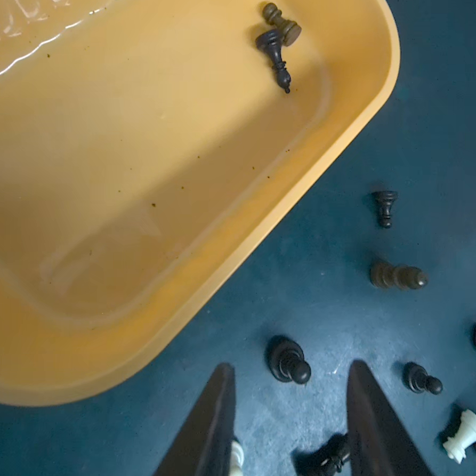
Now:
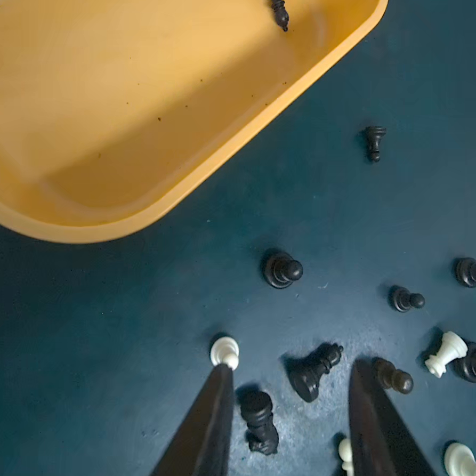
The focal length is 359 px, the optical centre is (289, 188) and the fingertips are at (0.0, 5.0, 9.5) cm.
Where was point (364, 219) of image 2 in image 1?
[375, 292]
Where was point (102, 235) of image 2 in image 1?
[98, 387]
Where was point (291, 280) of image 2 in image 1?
[299, 380]
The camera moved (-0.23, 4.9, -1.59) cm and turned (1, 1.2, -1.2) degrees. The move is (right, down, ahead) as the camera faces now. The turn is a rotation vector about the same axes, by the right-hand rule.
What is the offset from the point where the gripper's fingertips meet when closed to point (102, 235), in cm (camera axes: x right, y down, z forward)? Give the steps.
Match in image 1: (98, 387)
Lens distortion: small
With the camera's turn undone = (98, 387) rotated by (-1, -1.2, 1.2) degrees = (82, 393)
Disparity in y = 393 - 235 = 158 px
Pixels from centre = 393 - 188 = 205 px
Depth = (focal length * move down - pixels from centre * move ahead) / disparity = (359 * 4.9 - 205 * (-1.59)) / 158 = (1759.1 - (-325.95)) / 158 = 2085.05 / 158 = 13.2 cm
Right of the camera = (x - centre x) * depth / focal length = (102 - 289) * 13.2 / 359 = -6.9 cm
Down from the camera = (y - centre y) * depth / focal length = (235 - 188) * 13.2 / 359 = 1.7 cm
From the fingertips = (right, down, depth) - fingertips = (-6.9, 1.7, 13.2) - (0.0, 5.0, 9.5) = (-6.9, -3.3, 3.7) cm
Would the fingertips close on that exact spot? no
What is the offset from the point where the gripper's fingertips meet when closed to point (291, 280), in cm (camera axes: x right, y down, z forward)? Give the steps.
Match in image 1: (299, 380)
Lens distortion: small
With the camera's turn undone = (299, 380) rotated by (-1, -1.2, 1.2) degrees = (287, 388)
Disparity in y = 388 - 280 = 108 px
Pixels from centre = 388 - 188 = 200 px
Depth = (focal length * move down - pixels from centre * move ahead) / disparity = (359 * 4.9 - 200 * (-1.59)) / 108 = (1759.1 - (-318)) / 108 = 2077.1 / 108 = 19.2 cm
Right of the camera: about 0.1 cm
Down from the camera: about 4.6 cm
From the fingertips = (right, down, depth) - fingertips = (0.1, 4.6, 19.2) - (0.0, 5.0, 9.5) = (0.1, -0.4, 9.7) cm
Would the fingertips close on that exact spot? no
